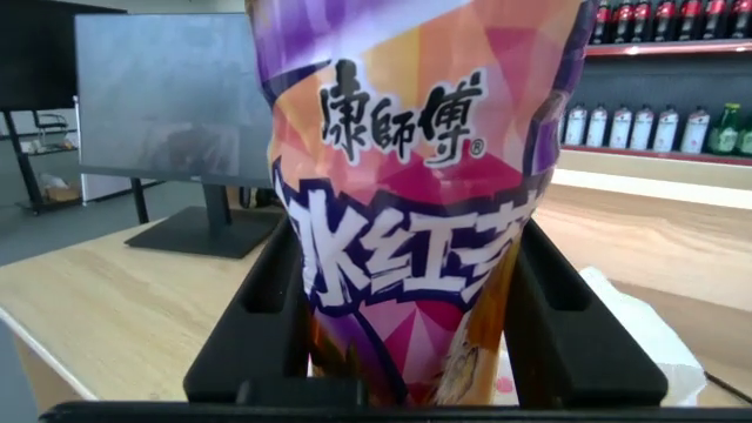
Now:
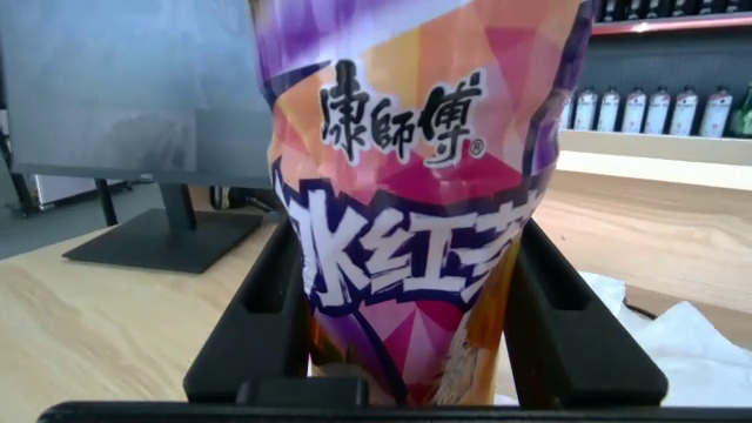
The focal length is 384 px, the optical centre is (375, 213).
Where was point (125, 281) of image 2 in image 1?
[178, 263]
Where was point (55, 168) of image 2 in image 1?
[113, 170]
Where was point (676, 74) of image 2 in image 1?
[659, 94]
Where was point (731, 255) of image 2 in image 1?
[665, 249]
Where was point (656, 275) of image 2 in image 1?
[610, 265]
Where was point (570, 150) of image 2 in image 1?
hidden
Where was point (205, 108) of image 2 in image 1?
[246, 123]
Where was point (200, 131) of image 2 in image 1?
[241, 141]
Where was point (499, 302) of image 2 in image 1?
on the gripper
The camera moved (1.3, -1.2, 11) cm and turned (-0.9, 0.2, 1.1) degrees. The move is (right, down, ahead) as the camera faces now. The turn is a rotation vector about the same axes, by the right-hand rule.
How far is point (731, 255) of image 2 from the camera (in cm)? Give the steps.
Match in image 1: (665, 249)
Lens distortion: small
Corrected for the turn = (665, 249) rotated by (0.9, -0.2, -1.1) degrees = (663, 237)
Disparity in x = 663 - 731 = -68 px
Pixels from centre = 663 - 375 = 288 px
Depth = (focal length · move right - pixels from centre · move ahead) / disparity = (384 · 1.3 - 288 · 11) / (-68) = (499.2 - 3168) / (-68) = -2668.8 / (-68) = 39.2 cm
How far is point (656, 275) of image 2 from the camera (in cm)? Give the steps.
Match in image 1: (610, 265)
Lens distortion: small
Corrected for the turn = (610, 265) rotated by (0.9, -0.2, -1.1) degrees = (609, 254)
Disparity in x = 609 - 656 = -47 px
Pixels from centre = 609 - 375 = 234 px
Depth = (focal length · move right - pixels from centre · move ahead) / disparity = (384 · 1.3 - 234 · 11) / (-47) = (499.2 - 2574) / (-47) = -2074.8 / (-47) = 44.1 cm
